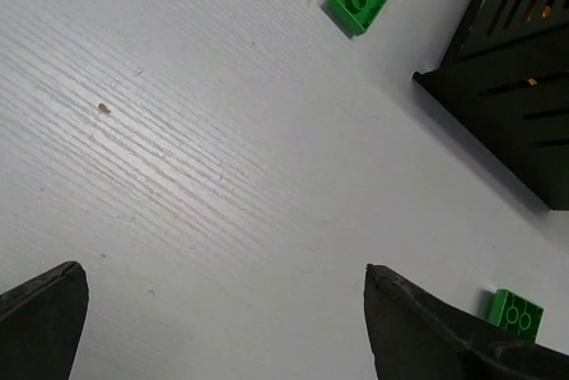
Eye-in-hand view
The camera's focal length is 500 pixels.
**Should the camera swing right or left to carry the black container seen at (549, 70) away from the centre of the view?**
Left.

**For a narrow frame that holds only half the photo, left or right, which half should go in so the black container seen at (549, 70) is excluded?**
Left.

